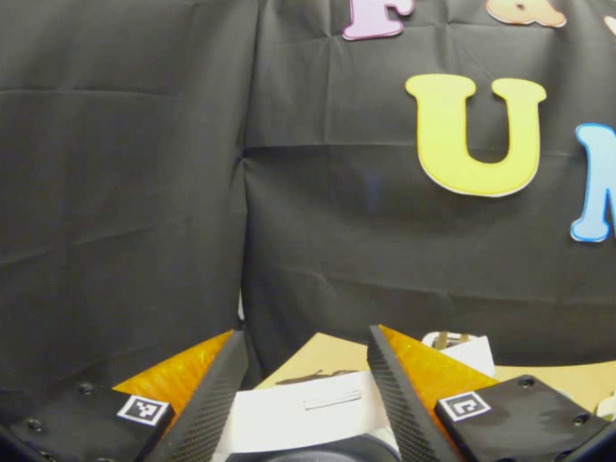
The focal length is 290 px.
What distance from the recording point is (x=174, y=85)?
25.38 inches

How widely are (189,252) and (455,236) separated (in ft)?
2.396

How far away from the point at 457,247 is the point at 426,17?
0.741m

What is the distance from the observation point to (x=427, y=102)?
1.939 feet

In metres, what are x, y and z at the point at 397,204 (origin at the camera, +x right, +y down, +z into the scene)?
(0.225, -0.074, 0.684)

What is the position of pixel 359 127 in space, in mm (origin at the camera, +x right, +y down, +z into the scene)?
(139, -312, 705)

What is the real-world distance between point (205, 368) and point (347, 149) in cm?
71.8

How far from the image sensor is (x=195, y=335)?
0.832 meters

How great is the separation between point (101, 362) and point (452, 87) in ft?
4.118

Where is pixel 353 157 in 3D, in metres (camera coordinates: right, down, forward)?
(0.124, -0.222, 0.727)

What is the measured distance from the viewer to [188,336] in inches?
31.86

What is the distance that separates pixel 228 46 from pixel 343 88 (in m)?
0.451

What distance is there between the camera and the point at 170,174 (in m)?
0.703

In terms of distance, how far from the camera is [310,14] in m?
0.720

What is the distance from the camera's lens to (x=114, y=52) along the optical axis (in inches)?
18.14

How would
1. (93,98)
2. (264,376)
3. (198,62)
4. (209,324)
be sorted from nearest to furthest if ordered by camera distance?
(93,98)
(198,62)
(209,324)
(264,376)

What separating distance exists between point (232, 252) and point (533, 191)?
903 millimetres

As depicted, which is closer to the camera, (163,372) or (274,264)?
(163,372)

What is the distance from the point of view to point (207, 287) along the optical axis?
0.859 meters

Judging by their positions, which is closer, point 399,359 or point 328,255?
point 399,359

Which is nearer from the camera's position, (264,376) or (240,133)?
(240,133)

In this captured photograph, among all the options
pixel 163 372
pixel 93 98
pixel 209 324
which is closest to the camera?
pixel 163 372

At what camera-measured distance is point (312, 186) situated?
31.74 inches
